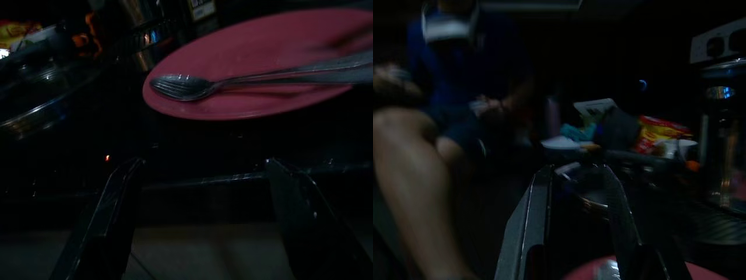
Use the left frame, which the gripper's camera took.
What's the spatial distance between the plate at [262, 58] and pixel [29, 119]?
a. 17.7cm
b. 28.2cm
b.
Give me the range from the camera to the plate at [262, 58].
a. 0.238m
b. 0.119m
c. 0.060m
a.
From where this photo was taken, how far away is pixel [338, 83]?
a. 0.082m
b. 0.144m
b.
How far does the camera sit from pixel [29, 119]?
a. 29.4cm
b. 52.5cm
a.
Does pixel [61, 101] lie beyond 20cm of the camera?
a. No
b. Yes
b.
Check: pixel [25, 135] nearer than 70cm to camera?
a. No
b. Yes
b.
